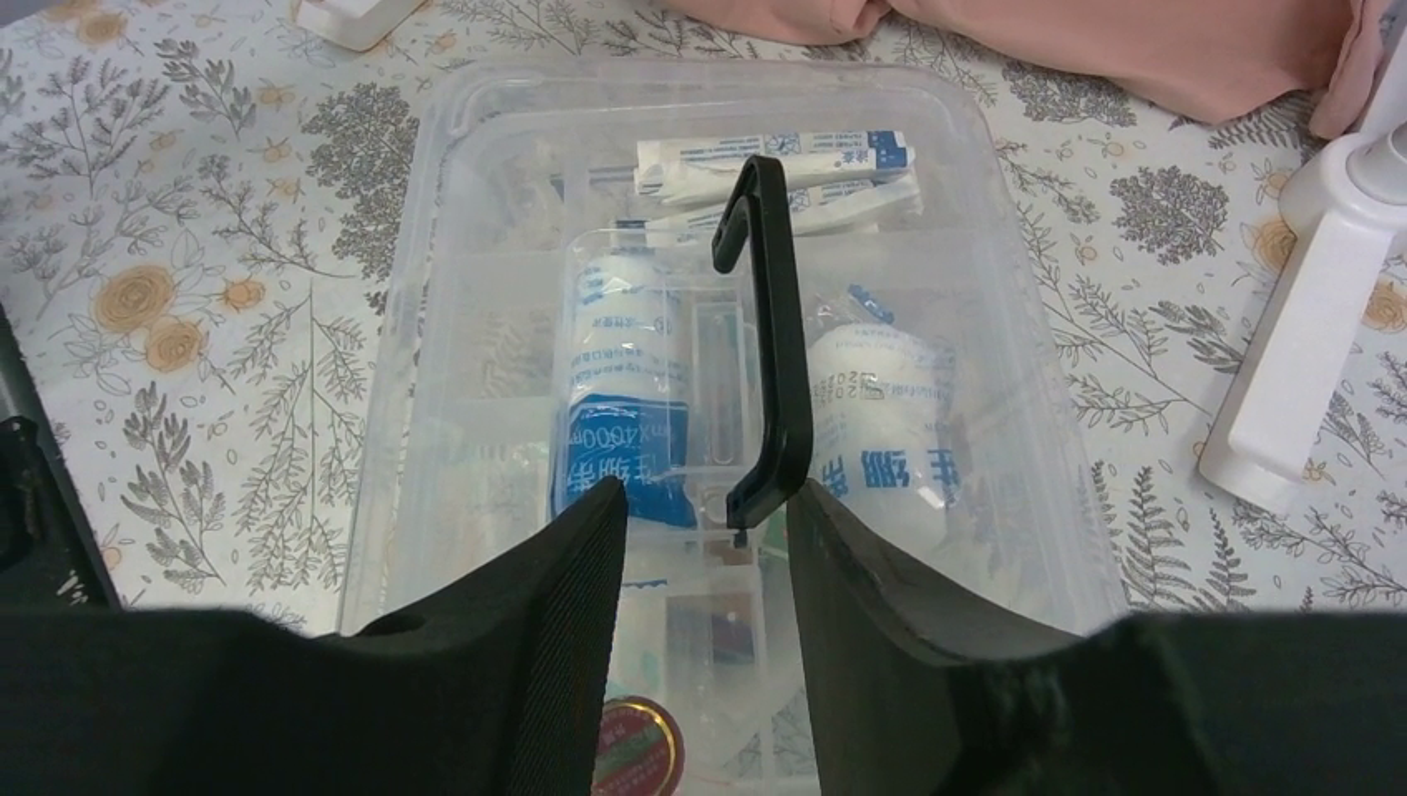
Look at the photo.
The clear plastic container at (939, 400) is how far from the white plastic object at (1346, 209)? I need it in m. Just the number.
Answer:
0.293
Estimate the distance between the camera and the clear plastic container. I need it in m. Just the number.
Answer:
0.174
